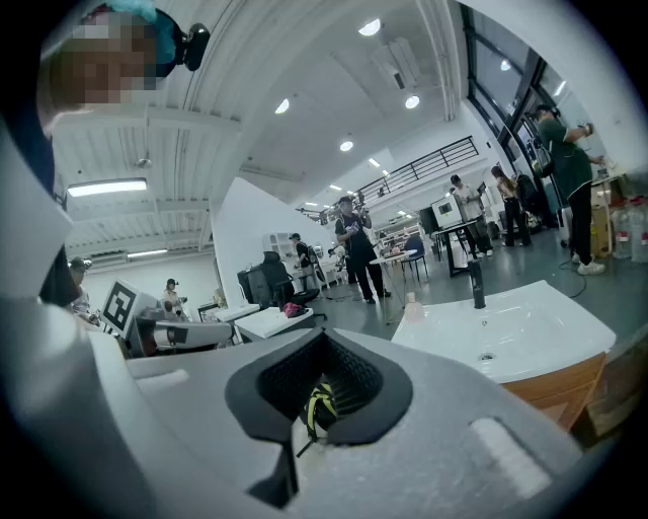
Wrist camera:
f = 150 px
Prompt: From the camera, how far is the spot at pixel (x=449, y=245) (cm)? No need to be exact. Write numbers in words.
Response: One hundred ninety-eight centimetres.

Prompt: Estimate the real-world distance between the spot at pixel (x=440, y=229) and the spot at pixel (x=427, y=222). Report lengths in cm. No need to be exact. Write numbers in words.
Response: Thirty-three centimetres.

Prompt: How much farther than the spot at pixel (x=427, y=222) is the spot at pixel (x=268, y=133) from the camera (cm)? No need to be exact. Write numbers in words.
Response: One hundred seventy-three centimetres.

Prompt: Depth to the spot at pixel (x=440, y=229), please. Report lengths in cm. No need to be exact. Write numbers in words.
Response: Two hundred six centimetres.

